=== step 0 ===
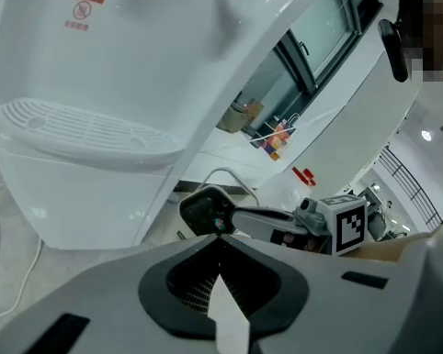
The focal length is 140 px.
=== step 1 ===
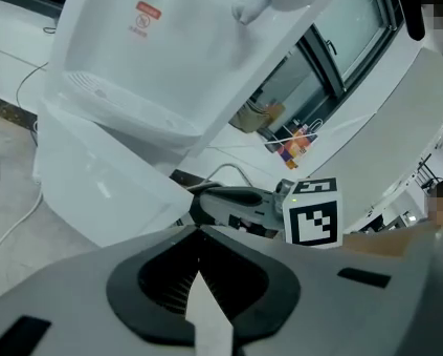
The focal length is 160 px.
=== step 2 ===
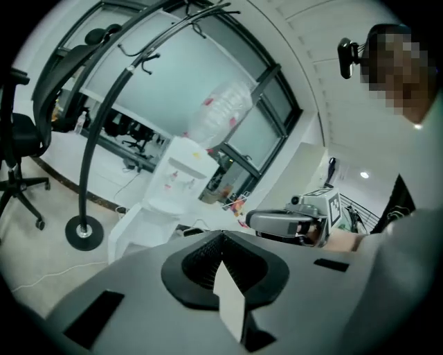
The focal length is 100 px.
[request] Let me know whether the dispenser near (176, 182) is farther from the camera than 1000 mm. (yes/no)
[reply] No.
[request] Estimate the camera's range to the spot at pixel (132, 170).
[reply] The scene depth at the spot at pixel (132, 170) is 773 mm.
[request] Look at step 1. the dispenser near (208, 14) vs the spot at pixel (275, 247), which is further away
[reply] Comparing the dispenser near (208, 14) with the spot at pixel (275, 247), the object at greater depth is the dispenser near (208, 14).
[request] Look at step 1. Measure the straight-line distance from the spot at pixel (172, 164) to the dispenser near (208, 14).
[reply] As the crow flies, the spot at pixel (172, 164) to the dispenser near (208, 14) is 318 mm.
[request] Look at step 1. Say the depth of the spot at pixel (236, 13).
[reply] The depth of the spot at pixel (236, 13) is 151 mm.
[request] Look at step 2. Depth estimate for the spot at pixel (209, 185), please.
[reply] The camera's distance to the spot at pixel (209, 185) comes out to 1664 mm.
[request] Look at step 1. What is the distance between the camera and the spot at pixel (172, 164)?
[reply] The scene depth at the spot at pixel (172, 164) is 376 mm.
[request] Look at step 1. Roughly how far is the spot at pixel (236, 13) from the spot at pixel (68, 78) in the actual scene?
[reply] The Euclidean distance from the spot at pixel (236, 13) to the spot at pixel (68, 78) measures 255 mm.
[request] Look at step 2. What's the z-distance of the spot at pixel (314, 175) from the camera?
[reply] The distance between the lens and the spot at pixel (314, 175) is 1045 mm.
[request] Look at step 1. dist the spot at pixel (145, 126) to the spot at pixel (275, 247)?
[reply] In the real scene, the spot at pixel (145, 126) and the spot at pixel (275, 247) are separated by 201 mm, point to point.
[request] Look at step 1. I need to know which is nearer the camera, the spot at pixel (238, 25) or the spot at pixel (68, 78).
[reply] Comparing the spot at pixel (238, 25) and the spot at pixel (68, 78), the smaller distance from the camera belongs to the spot at pixel (68, 78).
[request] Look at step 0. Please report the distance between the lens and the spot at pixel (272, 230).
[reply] The spot at pixel (272, 230) sits 177 mm from the camera.
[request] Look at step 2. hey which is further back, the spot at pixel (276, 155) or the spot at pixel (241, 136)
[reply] Between the spot at pixel (276, 155) and the spot at pixel (241, 136), the one lying at greater depth is the spot at pixel (276, 155).
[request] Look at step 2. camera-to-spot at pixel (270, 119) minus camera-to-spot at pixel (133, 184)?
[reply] Measured from the camera, the spot at pixel (270, 119) sits behind the spot at pixel (133, 184) by 654 mm.
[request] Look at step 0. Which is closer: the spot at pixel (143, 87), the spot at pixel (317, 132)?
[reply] Comparing how far the spot at pixel (143, 87) and the spot at pixel (317, 132) are from the camera, the nearer is the spot at pixel (143, 87).
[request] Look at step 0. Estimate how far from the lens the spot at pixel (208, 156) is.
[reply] The range from the camera to the spot at pixel (208, 156) is 644 mm.
